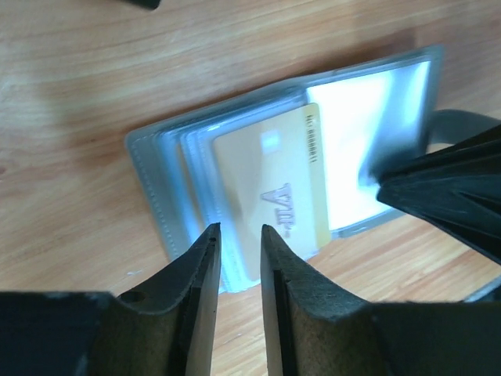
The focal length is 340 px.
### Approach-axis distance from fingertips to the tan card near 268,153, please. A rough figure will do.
About 0.03 metres.

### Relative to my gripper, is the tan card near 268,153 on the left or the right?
Right.

